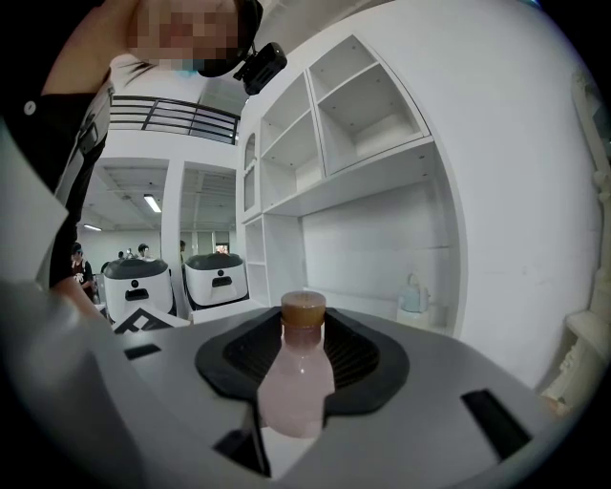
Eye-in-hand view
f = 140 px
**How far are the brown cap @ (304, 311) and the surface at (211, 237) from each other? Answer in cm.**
623.7 cm

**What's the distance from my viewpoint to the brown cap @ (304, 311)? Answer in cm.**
9.1 cm

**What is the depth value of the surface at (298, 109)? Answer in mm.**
693 mm

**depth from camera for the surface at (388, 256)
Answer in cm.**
52.2 cm

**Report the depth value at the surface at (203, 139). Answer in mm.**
1639 mm

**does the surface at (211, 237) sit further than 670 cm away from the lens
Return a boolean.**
False

